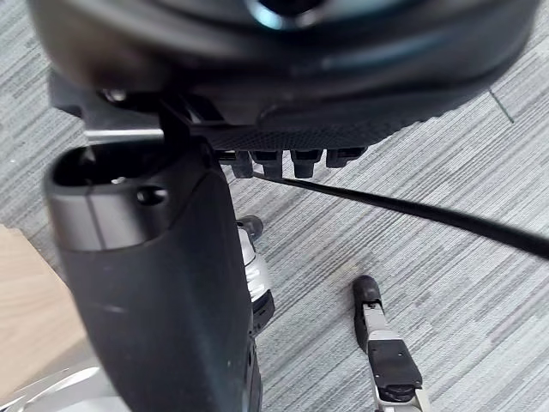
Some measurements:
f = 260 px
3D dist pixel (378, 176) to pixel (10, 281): 80.1 centimetres
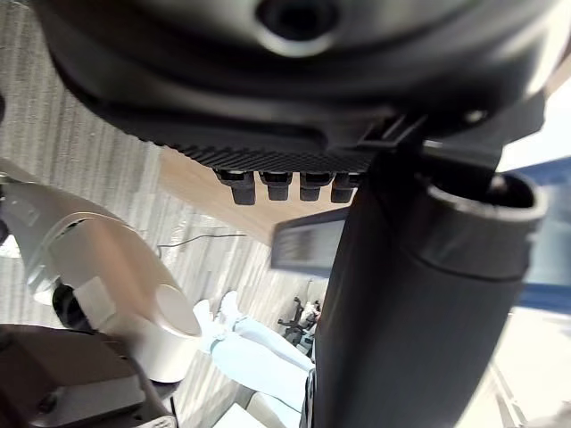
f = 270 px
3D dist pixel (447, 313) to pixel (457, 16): 4.5 centimetres
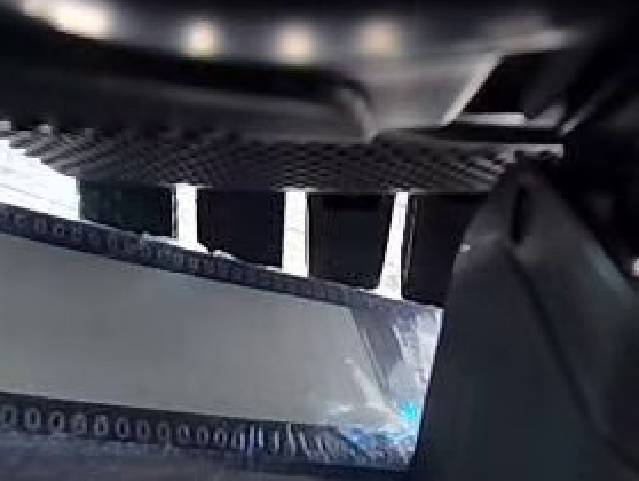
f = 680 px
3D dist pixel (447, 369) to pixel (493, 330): 0.8 centimetres
